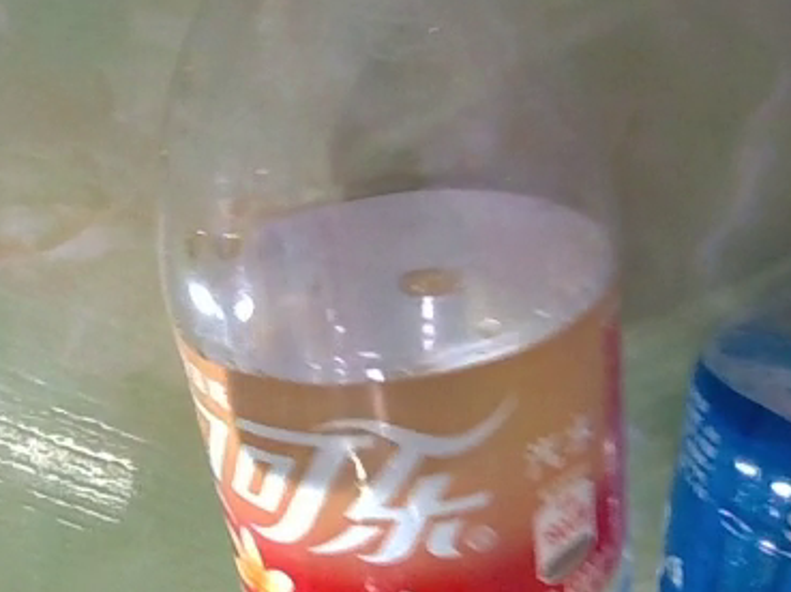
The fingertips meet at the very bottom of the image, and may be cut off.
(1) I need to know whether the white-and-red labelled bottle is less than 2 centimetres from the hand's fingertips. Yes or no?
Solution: no
